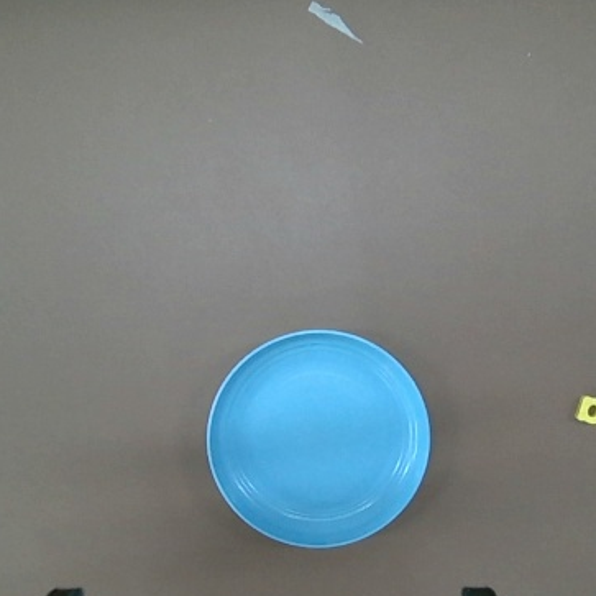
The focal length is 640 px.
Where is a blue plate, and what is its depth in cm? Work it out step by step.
Location: (319, 429)
Edges: (207, 439), (429, 439)
Span in pixels = 429 - 207 = 222 px
Actual span ≈ 19.6 cm
Distance from the camera = focal length * actual span / span in pixels = 640 * 19.6 / 222 = 56.5 cm
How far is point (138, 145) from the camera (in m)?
0.552
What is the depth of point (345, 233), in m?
0.566
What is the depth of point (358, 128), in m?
0.555
